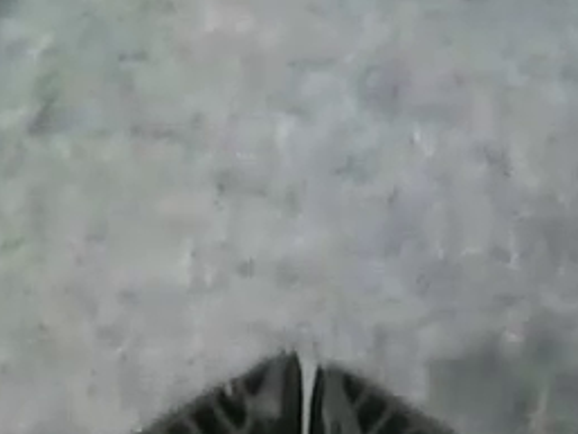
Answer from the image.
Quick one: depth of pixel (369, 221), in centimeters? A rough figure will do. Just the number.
27
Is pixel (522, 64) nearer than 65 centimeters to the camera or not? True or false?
true
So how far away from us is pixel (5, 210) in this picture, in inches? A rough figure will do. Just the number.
11
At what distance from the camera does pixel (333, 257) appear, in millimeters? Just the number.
263
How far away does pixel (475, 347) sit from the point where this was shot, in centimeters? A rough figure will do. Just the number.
25
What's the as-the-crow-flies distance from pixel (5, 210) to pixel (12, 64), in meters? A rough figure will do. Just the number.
0.05
